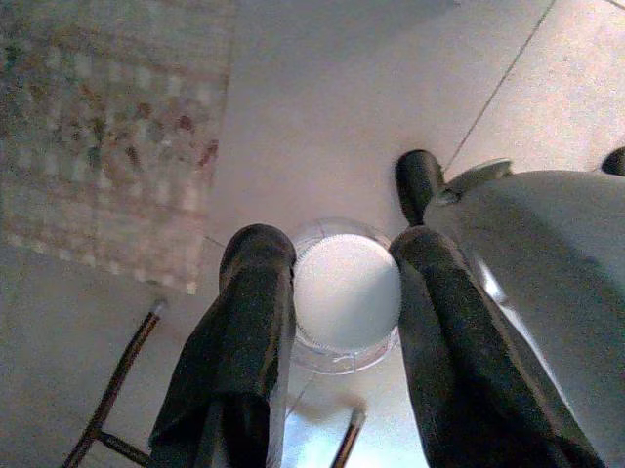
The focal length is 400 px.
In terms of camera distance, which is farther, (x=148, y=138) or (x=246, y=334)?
(x=148, y=138)

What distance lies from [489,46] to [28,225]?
0.809m

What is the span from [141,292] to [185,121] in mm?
322

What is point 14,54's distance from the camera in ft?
2.011

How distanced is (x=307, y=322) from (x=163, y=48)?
0.612 meters

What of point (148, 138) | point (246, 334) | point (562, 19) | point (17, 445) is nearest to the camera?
point (246, 334)

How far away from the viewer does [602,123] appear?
52.8cm

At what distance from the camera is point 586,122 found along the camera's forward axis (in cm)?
53.1

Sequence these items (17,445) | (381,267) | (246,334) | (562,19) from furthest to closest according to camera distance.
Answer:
(17,445), (562,19), (381,267), (246,334)

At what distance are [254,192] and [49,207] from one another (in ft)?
1.242

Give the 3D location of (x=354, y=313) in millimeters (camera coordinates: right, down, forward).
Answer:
(8, 19, 90)

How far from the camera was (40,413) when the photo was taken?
0.843 metres

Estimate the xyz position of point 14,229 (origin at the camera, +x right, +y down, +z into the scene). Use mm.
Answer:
(-557, -5, 708)

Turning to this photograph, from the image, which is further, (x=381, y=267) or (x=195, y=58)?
(x=195, y=58)

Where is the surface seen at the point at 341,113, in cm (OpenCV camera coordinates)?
(3.3, -17.2, 57.1)

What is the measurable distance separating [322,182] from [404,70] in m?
0.196

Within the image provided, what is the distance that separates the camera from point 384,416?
27.30 inches

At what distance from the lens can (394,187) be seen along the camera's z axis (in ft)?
1.945

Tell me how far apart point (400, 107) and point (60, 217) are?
608mm

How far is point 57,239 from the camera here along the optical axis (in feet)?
2.304

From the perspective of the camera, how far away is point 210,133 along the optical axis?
23.80 inches

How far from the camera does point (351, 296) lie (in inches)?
3.57

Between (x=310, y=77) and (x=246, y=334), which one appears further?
(x=310, y=77)
